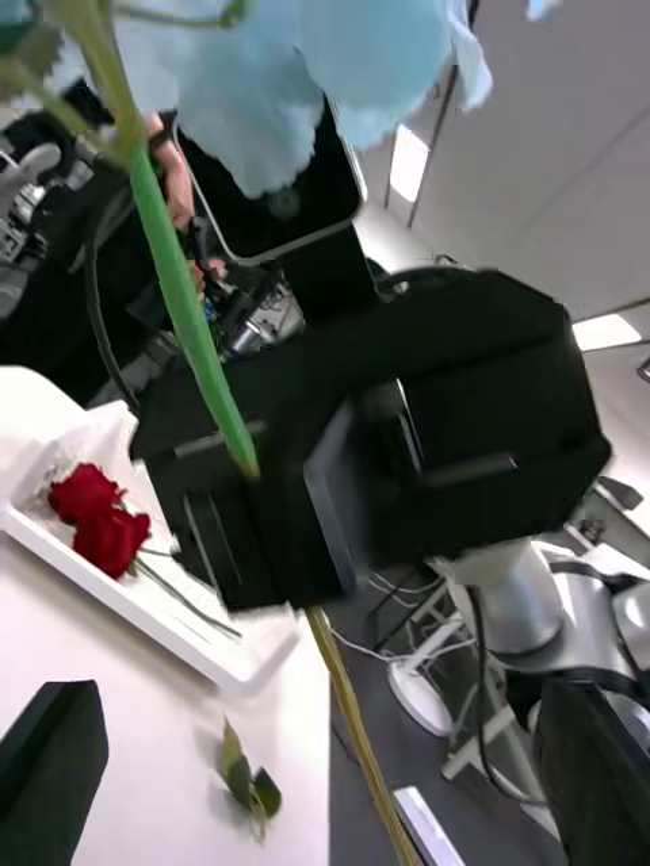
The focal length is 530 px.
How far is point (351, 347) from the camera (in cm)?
13.0
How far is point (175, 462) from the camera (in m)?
0.14
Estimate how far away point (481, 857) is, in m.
2.10
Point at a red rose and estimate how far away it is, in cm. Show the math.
Location: (87, 491)
Endpoints: (58, 513), (106, 478)
Size in pixels = √((106 − 58)² + (513 − 478)²) = 59 px
Physical size ≈ 6.9 cm
Distance from the camera = focal length × physical size / size in pixels = 530 × 6.9 / 59 = 62.0 cm
